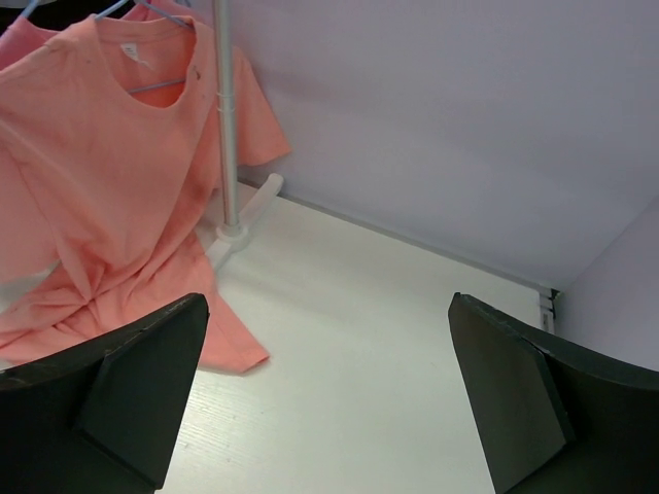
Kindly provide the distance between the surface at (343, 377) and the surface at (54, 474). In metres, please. My estimate is 0.542 metres.
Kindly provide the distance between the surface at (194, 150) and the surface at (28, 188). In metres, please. My estimate is 0.230 metres.
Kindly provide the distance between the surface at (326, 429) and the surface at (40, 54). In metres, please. My estimate is 0.534 metres.
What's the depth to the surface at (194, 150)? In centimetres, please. Around 61.9 centimetres.
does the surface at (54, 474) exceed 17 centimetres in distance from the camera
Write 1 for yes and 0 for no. 0
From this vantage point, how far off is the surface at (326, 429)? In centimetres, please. Its depth is about 53.1 centimetres.
